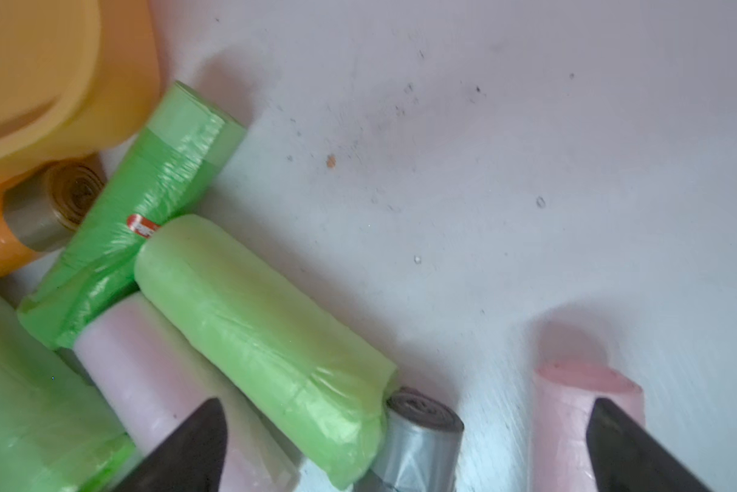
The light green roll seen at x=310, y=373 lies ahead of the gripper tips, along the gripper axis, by 3.1 in.
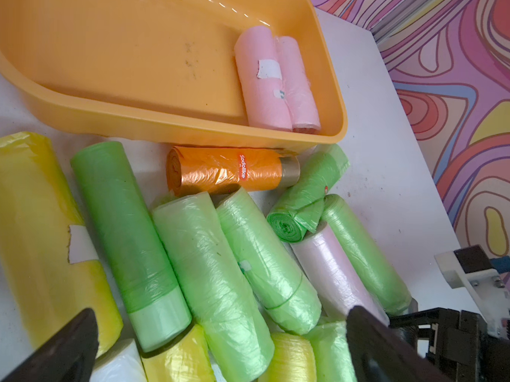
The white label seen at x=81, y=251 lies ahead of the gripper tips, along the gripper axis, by 2.5 in.
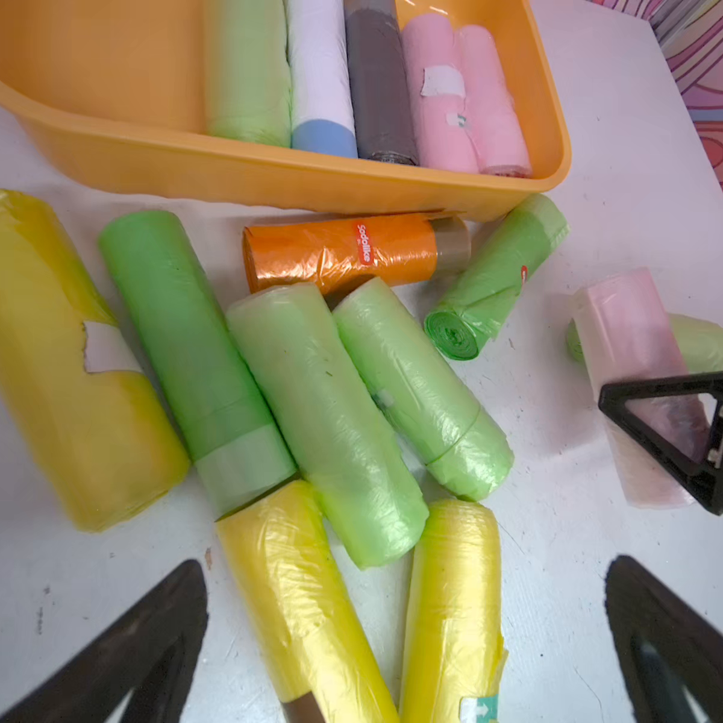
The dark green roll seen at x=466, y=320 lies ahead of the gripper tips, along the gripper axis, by 7.0 in.
